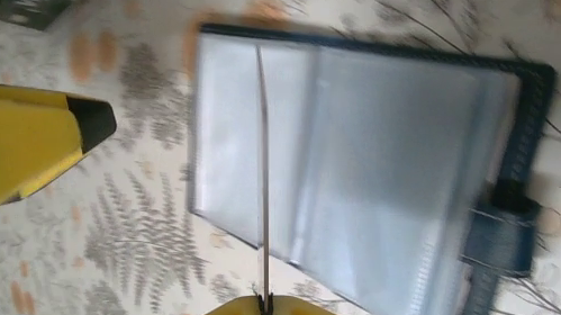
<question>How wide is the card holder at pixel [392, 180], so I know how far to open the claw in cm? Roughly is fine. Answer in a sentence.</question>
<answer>A gripper closing on the card holder at pixel [392, 180] needs an opening of about 10 cm.</answer>
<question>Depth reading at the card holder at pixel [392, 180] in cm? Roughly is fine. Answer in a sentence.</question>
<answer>Looking through the camera, the card holder at pixel [392, 180] is about 16 cm away.</answer>
